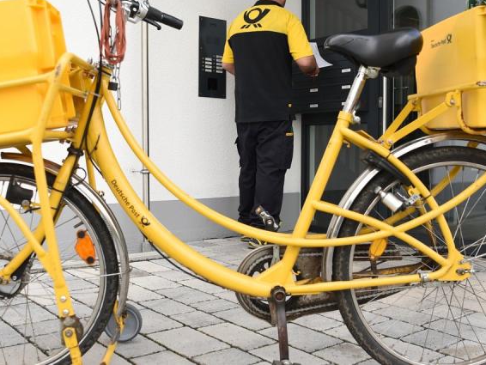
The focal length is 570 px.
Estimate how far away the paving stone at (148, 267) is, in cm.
385.4
